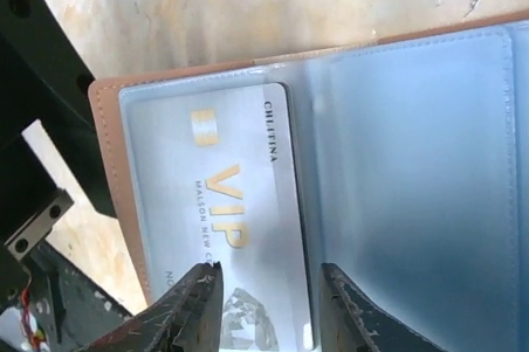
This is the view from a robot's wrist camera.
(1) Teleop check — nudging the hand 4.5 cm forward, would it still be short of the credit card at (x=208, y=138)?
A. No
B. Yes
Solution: A.
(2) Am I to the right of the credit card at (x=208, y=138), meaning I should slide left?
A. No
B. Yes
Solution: B.
